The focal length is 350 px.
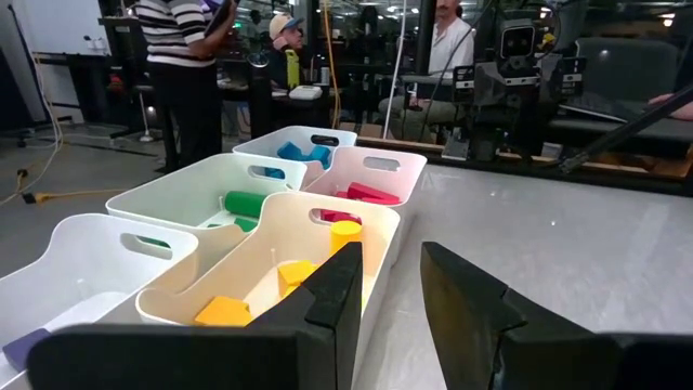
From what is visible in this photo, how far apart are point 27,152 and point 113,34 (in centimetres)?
222.9

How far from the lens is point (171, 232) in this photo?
0.945ft

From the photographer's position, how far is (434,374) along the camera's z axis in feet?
0.878

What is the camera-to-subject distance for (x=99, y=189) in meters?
2.695

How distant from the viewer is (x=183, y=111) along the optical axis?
1.578 meters

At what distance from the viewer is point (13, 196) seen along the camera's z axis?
2.513 meters

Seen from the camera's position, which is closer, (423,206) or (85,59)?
(423,206)

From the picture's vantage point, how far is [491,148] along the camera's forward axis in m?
0.709

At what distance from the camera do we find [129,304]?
0.690ft

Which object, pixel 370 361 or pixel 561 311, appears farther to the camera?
pixel 561 311

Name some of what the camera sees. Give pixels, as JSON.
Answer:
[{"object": "yellow bin", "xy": [271, 270]}]

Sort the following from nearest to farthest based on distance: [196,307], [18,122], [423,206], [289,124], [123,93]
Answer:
1. [196,307]
2. [423,206]
3. [289,124]
4. [123,93]
5. [18,122]

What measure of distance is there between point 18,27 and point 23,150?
1236 millimetres

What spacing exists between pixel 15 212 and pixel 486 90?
3001mm

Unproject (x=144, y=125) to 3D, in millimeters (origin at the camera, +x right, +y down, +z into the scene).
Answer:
(-2346, -844, 3985)

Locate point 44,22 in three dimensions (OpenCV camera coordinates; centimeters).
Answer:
(-307.8, -178.5, 351.5)

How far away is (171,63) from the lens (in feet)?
4.857

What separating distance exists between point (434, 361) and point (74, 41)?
4.714 metres
